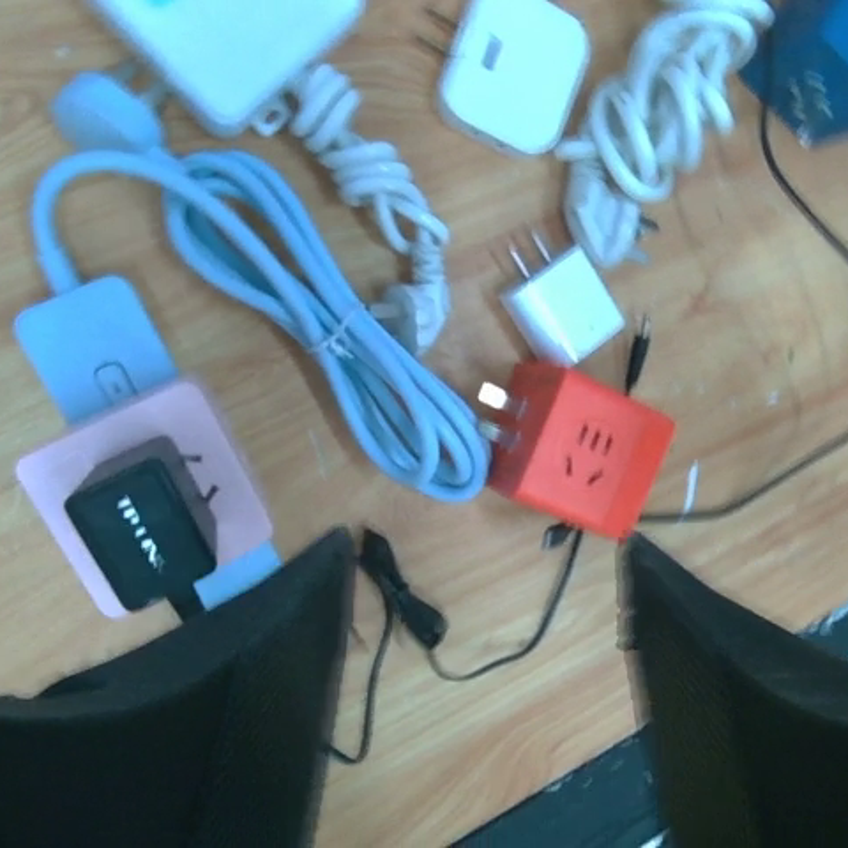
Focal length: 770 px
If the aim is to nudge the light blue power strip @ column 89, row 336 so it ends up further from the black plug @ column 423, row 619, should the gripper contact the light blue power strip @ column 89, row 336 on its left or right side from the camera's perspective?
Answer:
right
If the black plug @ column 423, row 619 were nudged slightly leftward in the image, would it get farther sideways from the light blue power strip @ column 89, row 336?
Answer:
no
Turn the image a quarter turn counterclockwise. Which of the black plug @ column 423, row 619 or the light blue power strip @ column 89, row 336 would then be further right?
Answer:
the black plug
